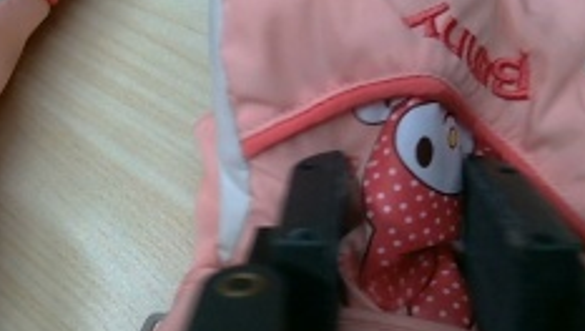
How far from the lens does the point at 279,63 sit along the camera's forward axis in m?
0.10

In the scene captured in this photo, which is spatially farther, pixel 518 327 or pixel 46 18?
pixel 46 18

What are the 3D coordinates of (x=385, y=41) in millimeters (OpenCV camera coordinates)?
(17, -23, 99)

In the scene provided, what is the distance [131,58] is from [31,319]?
7.2 cm

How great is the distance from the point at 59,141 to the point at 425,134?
0.339 feet

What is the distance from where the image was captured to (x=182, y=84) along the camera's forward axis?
0.495 feet

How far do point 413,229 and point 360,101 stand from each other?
0.03 meters

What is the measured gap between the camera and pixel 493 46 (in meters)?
0.10

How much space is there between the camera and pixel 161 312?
13.1 cm

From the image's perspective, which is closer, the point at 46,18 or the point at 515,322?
the point at 515,322

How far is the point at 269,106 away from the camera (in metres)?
0.10

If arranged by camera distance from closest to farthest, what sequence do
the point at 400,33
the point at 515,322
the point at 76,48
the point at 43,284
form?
the point at 515,322, the point at 400,33, the point at 43,284, the point at 76,48

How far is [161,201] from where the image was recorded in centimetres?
14.1

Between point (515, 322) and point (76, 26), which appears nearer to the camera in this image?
point (515, 322)

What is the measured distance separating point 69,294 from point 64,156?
0.120 ft

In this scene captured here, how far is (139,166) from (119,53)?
0.117ft

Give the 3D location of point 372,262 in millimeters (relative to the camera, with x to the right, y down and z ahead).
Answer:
(14, 16, 90)

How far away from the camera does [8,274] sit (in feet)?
0.47

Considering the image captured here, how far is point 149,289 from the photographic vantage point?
13.4 centimetres

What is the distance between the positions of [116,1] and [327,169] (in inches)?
4.13

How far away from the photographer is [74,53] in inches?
6.36

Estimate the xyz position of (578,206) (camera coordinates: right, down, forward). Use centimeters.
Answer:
(5.1, 0.7, 9.3)

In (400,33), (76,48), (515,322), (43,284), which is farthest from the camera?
(76,48)
